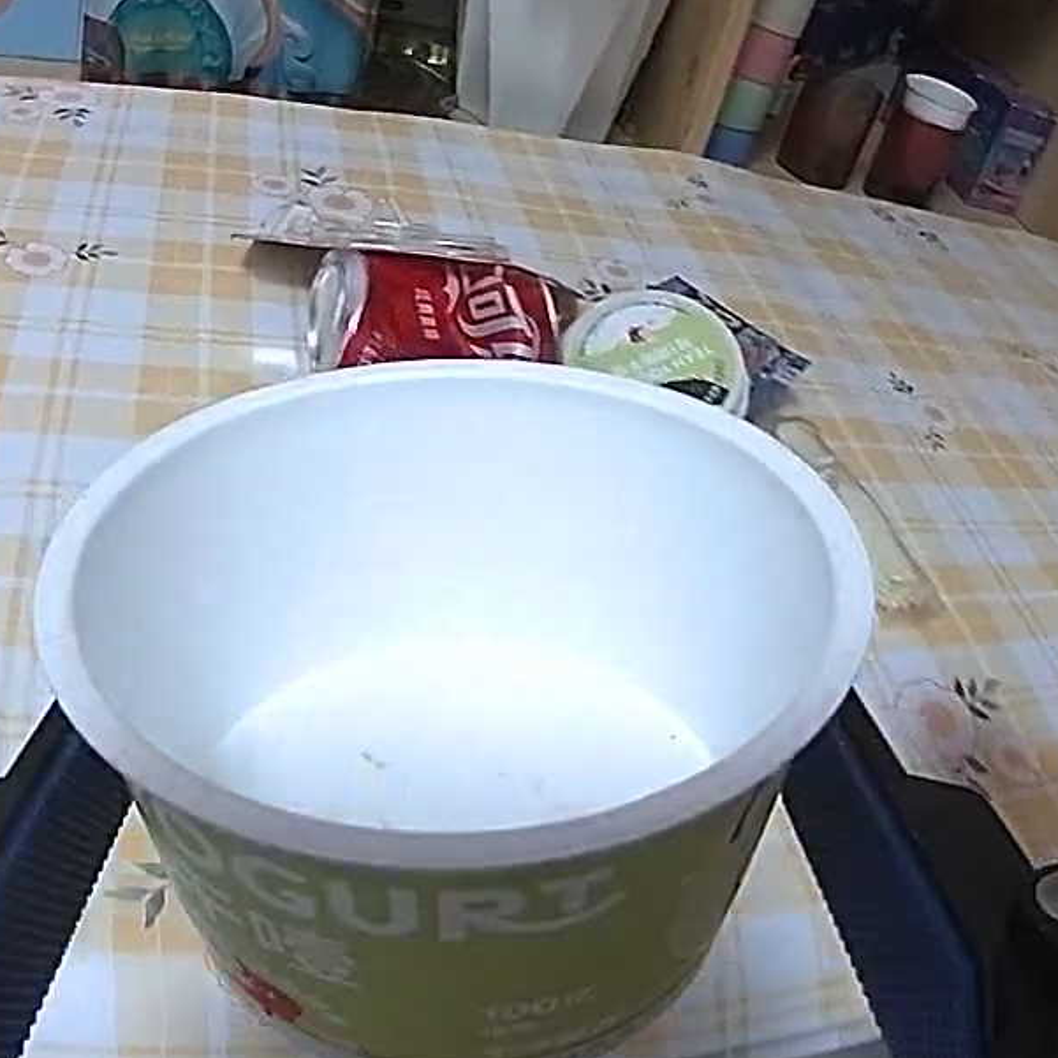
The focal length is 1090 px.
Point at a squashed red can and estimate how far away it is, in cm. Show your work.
Position in the image: (372, 300)
Edges: (313, 309), (557, 302)
Apparent size = √((557 - 313)² + (309 - 302)²) = 244 px
Physical size ≈ 10.2 cm
Depth = focal length · physical size / apparent size = 1090 · 10.2 / 244 = 45.6 cm
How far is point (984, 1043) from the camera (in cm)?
6.2
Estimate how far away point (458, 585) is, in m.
0.14
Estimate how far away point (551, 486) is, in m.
0.14
